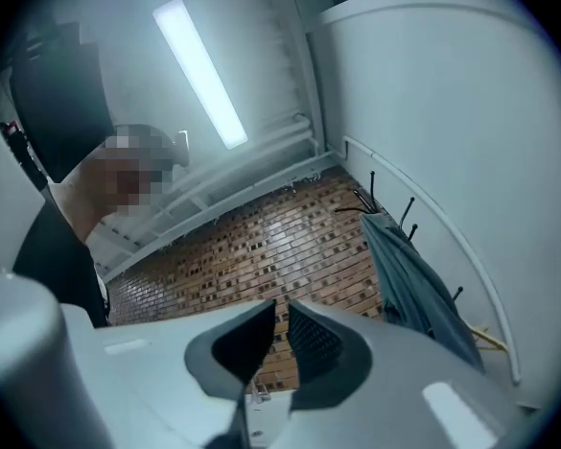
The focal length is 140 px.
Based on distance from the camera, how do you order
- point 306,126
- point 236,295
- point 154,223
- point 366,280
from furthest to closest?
point 154,223 > point 306,126 > point 236,295 > point 366,280

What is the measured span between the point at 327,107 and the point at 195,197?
5.614 feet

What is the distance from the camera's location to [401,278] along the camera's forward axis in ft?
1.196

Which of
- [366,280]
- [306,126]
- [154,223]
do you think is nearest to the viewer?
[366,280]

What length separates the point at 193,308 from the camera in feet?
3.497

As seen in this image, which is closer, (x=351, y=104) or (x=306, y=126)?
(x=351, y=104)

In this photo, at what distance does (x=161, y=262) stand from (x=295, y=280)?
1.691m

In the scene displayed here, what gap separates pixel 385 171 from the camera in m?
0.867

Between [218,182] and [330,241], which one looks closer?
[330,241]

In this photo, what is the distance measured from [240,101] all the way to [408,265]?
172.2 cm

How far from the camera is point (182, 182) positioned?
129.6cm

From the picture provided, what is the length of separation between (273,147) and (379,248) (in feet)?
4.251

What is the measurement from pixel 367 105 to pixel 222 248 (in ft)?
5.323

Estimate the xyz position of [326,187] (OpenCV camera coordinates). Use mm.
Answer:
(444, -359, 1345)

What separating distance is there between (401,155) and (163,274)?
2421 millimetres

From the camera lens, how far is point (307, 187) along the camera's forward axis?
1416 mm

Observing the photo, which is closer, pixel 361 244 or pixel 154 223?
pixel 361 244

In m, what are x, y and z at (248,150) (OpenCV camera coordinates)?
(-0.303, -0.711, 1.290)

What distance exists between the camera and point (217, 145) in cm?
139.8

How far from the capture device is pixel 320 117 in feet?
4.164

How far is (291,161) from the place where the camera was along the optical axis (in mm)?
1817

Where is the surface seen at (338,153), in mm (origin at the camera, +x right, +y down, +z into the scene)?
(594, -734, 1341)

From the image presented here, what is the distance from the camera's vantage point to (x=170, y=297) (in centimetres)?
119.0
